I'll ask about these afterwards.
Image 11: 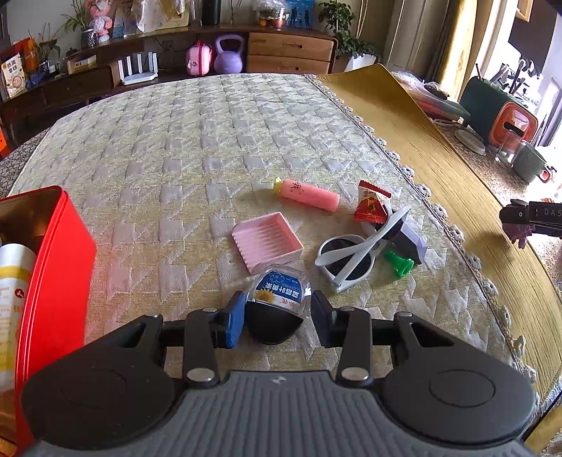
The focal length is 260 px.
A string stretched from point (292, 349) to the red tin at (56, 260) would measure 16.0 cm.
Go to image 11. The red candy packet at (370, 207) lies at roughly 21.5 cm from the camera.
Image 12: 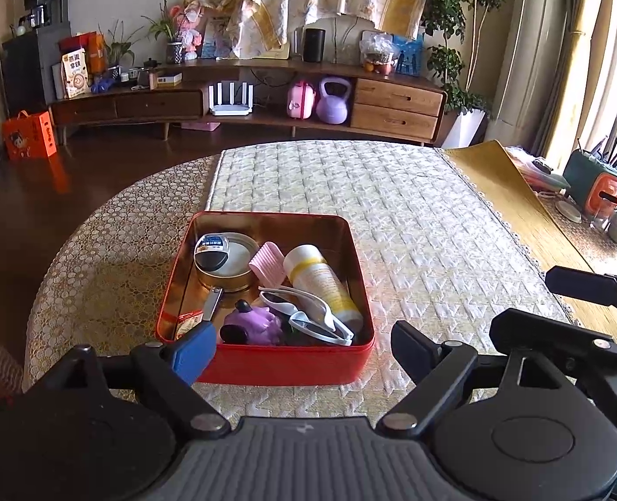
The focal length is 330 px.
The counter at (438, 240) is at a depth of 47.8 cm.
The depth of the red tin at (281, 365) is 25.7 cm.
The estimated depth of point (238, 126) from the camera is 202.7 cm.
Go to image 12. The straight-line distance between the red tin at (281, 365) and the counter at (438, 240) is 33.1 cm.
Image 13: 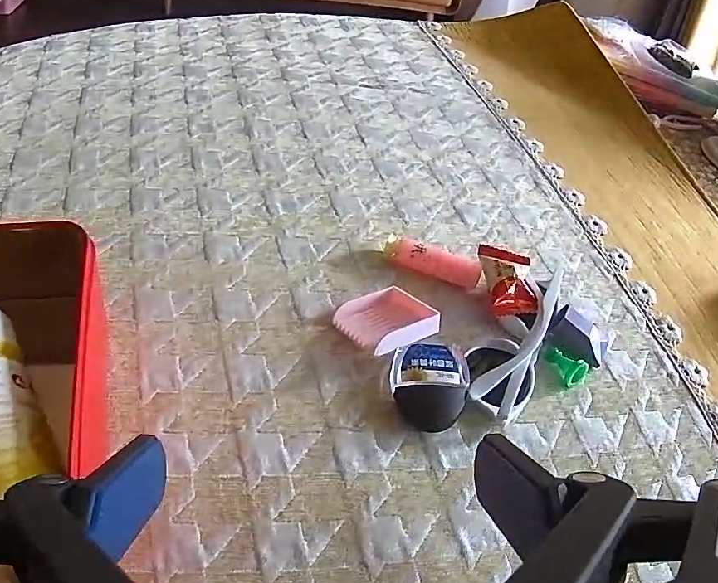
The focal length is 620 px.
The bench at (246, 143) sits 44.2 cm from the camera.
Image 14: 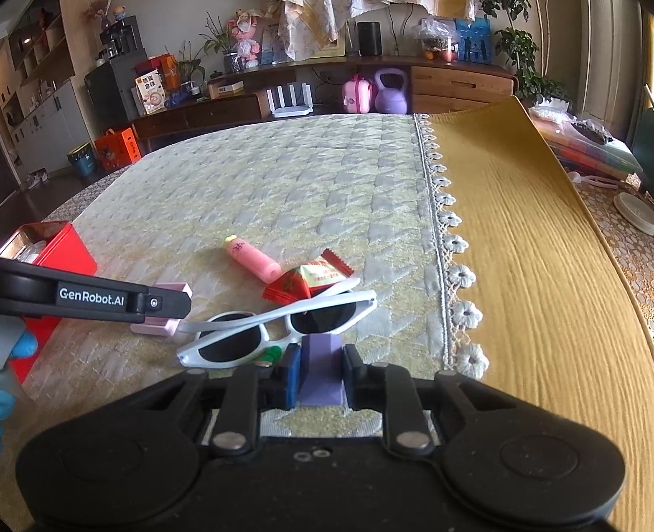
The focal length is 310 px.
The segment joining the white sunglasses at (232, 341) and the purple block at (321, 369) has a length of 7.4 cm.
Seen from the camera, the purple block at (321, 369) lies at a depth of 12.7 cm.
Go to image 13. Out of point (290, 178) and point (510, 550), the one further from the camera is point (290, 178).
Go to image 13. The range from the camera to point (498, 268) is 36.1 cm.
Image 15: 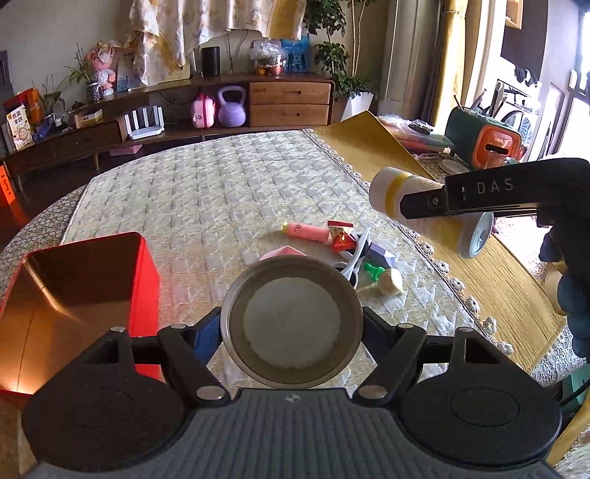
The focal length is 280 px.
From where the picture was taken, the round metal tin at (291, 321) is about 13.0 cm away.
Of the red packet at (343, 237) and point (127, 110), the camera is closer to the red packet at (343, 237).
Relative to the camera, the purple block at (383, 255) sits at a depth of 31.9 cm.
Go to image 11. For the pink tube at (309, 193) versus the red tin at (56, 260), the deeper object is the pink tube.
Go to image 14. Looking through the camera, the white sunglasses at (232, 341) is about 17.8 cm away.
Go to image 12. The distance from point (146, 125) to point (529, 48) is 249.0 cm.
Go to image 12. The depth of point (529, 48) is 127.7 cm.
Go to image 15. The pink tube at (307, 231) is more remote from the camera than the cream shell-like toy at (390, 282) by 7.3 cm.
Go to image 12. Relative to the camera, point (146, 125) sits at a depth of 196.4 cm.
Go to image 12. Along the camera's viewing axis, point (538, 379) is 7.0 cm out.
